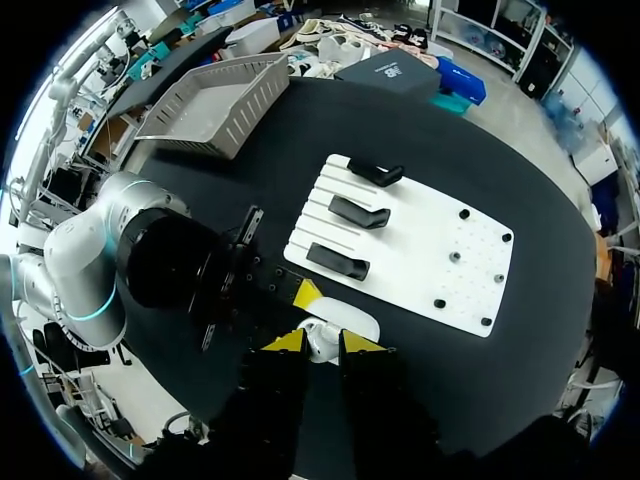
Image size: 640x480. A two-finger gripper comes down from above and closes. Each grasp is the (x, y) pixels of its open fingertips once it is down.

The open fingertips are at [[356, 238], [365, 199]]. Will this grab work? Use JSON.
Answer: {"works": true}

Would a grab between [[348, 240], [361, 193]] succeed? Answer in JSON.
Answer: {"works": true}

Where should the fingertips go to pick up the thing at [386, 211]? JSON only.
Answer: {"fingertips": [[351, 233], [364, 201]]}

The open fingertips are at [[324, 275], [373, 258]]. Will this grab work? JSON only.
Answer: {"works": false, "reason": "slips"}

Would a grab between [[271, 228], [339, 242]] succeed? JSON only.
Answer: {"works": false, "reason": "slips"}

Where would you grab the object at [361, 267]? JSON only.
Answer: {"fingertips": [[331, 280], [345, 246]]}

